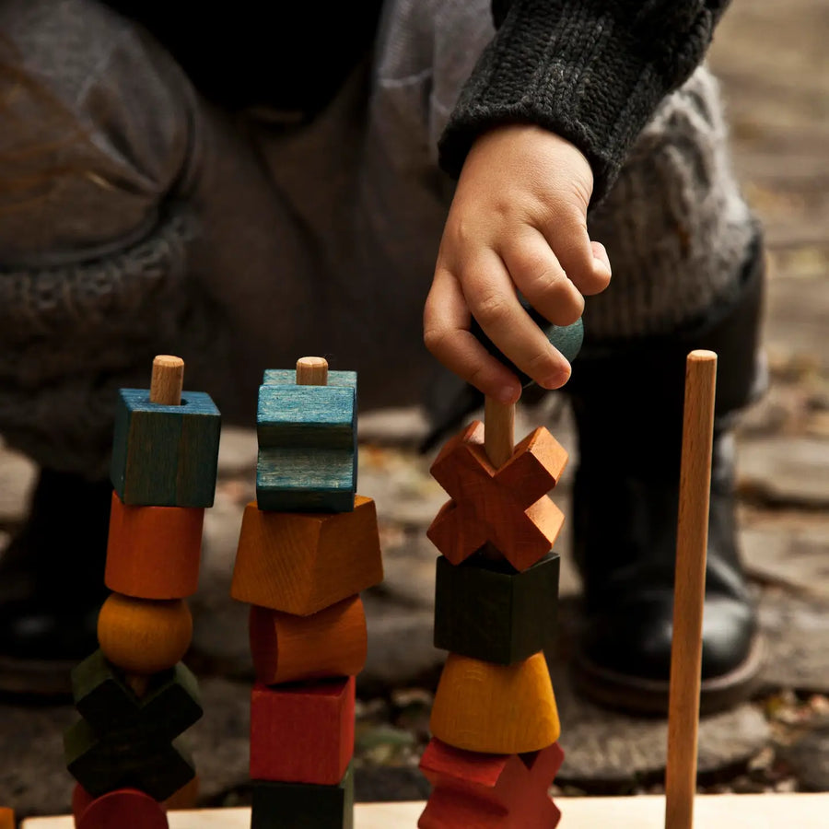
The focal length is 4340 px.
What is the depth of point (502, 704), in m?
1.697
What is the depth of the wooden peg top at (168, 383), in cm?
168.5
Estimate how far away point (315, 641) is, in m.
1.691
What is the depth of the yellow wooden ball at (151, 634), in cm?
170.3
